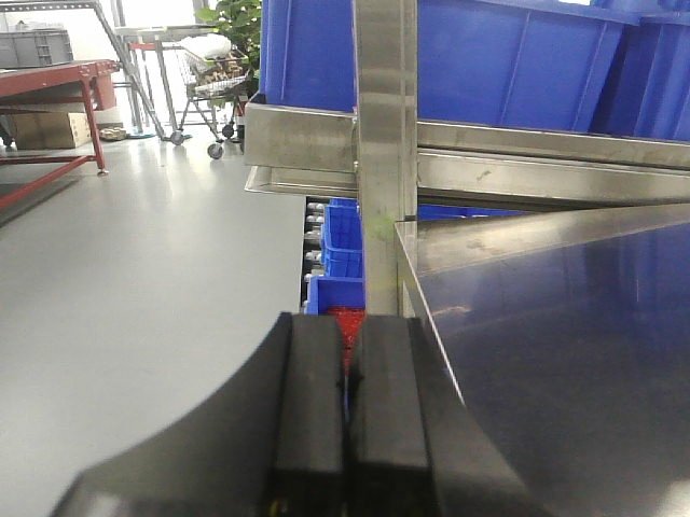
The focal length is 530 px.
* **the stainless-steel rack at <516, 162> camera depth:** 0.598 m
